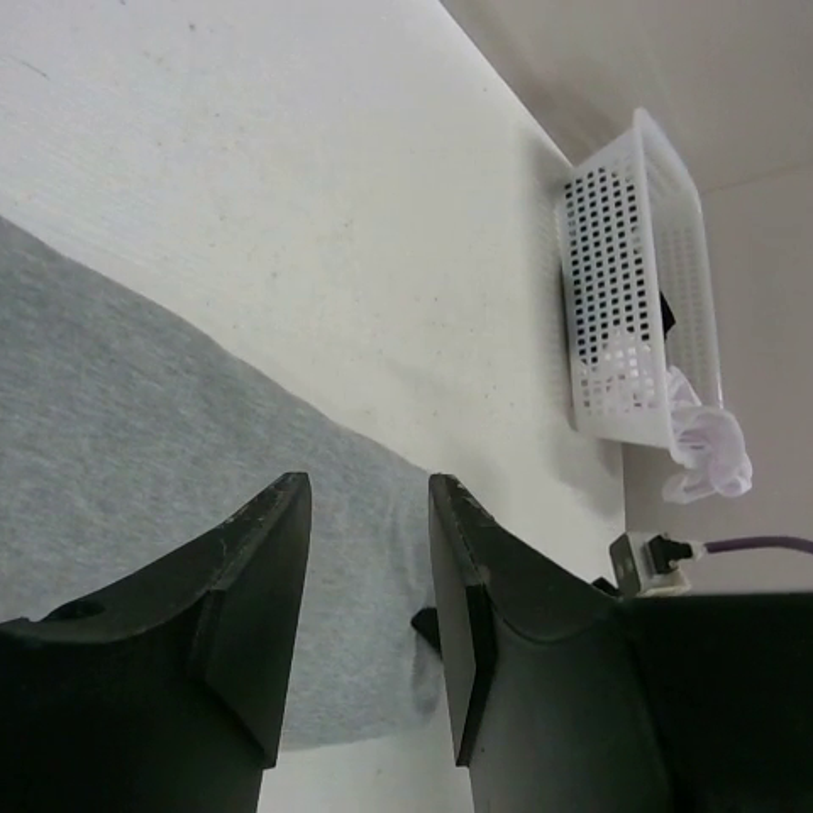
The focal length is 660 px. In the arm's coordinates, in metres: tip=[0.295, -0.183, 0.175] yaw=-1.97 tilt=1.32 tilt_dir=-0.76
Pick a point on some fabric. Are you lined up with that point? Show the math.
Fabric: at (55, 432)
Going straight down, the gripper lands at: (25, 526)
Gap right in the picture ~ 0.005 m
Gap up in the picture ~ 0.036 m
Picture right, in the arm's axes = (cos(yaw), sin(yaw)) = (cos(-1.97), sin(-1.97)) = (-0.389, -0.921)
Picture up, in the arm's axes = (-sin(yaw), cos(yaw)) = (0.921, -0.389)
Move = gap right * picture right + gap up * picture up = 0.005 * (-0.389, -0.921) + 0.036 * (0.921, -0.389) = (0.031, -0.019) m
New position = tip + move = (0.295, -0.183) + (0.031, -0.019) = (0.326, -0.202) m
Distance to move = sqrt(0.031**2 + (-0.019)**2) = 0.036 m
Lined up (within 0.02 m)? 0.036 >= 0.02, so no
